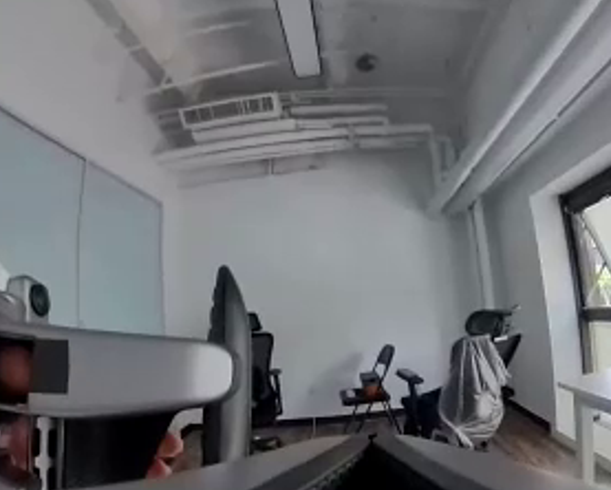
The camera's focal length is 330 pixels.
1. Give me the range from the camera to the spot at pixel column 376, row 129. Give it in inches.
116.7 inches from the camera.
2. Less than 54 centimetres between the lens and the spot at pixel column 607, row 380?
No
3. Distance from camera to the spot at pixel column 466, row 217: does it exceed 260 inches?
No
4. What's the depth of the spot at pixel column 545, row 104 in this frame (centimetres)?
Around 127.7 centimetres.
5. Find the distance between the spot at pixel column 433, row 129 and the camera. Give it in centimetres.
Close to 289.4 centimetres.
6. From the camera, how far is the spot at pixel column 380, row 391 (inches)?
Close to 95.6 inches.
